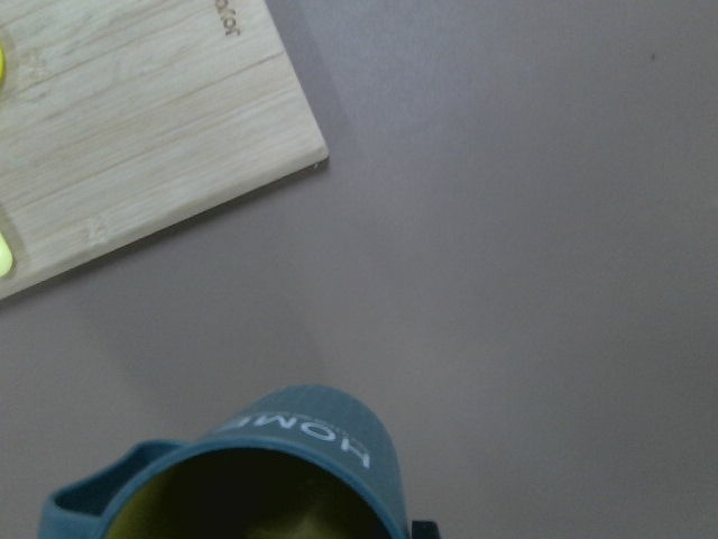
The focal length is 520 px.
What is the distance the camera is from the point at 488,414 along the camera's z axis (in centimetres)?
29.6

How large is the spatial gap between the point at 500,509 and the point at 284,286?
0.177m

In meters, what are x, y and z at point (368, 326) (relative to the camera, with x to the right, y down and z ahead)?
(0.005, 0.034, 0.304)

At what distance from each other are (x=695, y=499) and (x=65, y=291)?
0.384m

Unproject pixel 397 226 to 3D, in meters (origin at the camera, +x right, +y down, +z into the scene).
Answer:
(0.022, -0.025, 0.307)

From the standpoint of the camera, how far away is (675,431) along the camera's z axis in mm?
287

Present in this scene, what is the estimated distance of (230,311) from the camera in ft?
1.021

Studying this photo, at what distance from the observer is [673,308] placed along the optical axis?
0.293 meters

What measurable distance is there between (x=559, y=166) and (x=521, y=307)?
85mm

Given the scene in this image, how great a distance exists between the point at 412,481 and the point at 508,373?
8.3 cm

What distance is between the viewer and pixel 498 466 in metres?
0.293

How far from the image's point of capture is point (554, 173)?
303 millimetres

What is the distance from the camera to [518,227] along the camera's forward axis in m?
0.302

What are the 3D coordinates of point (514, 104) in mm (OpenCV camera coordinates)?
(91, -96, 307)

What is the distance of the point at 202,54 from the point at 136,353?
18.3 centimetres

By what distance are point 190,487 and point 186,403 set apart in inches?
4.98

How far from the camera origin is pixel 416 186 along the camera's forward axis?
0.308m

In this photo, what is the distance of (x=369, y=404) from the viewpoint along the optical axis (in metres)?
0.301
